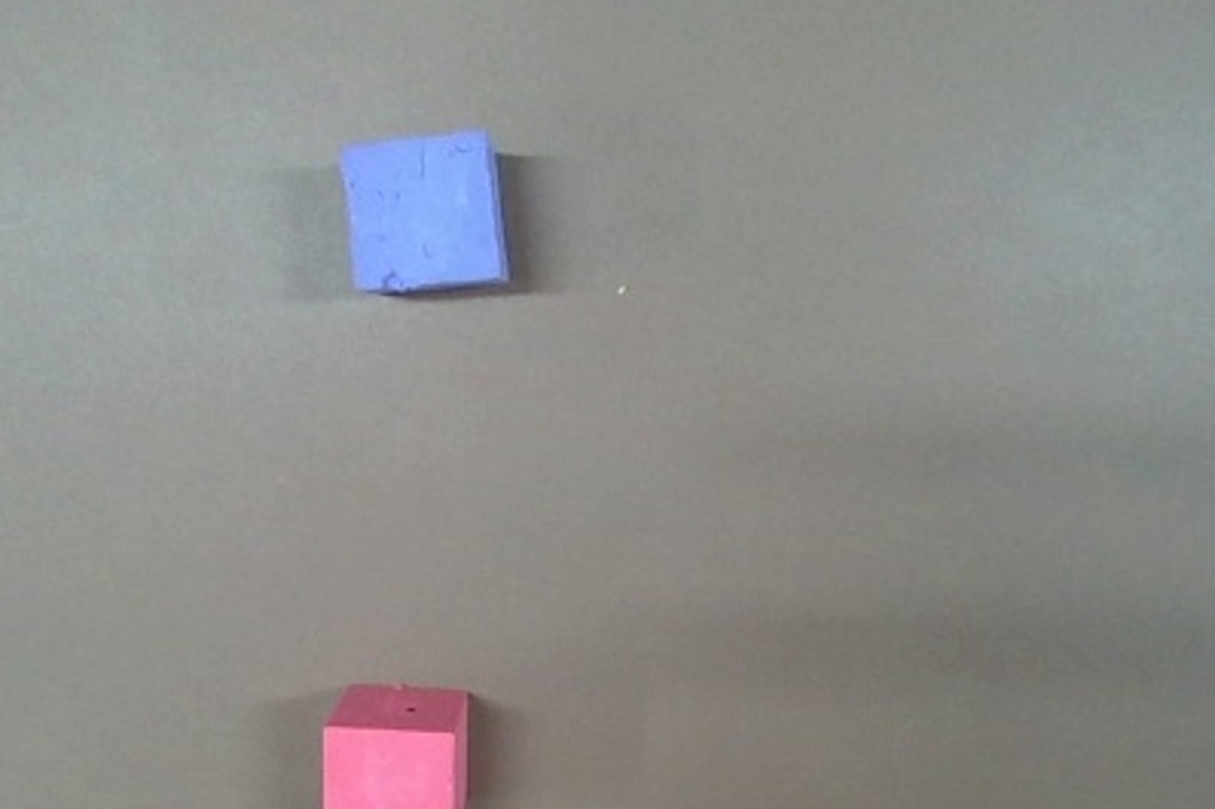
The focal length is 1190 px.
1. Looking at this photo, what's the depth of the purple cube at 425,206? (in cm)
48.4
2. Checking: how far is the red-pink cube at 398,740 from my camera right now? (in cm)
53.1
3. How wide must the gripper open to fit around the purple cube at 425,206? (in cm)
6.3
